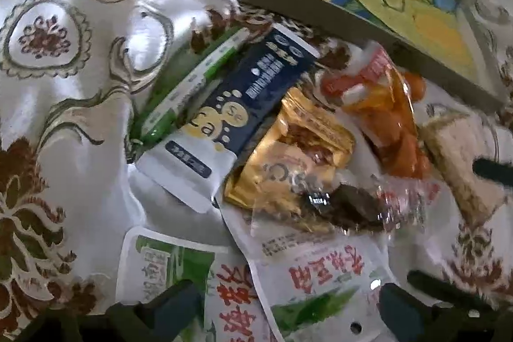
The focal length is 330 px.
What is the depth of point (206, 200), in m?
0.170
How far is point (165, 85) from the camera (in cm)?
17.5
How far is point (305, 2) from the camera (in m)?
0.258
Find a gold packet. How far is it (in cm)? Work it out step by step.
Location: (300, 155)
Opposite edges: (259, 142), (325, 187)
Span in the image = sqrt((325 - 259)**2 + (187 - 142)**2) = 80 px
Real span ~ 4.7 cm
Distance = focal length * real span / span in the image = 330 * 4.7 / 80 = 19.4 cm
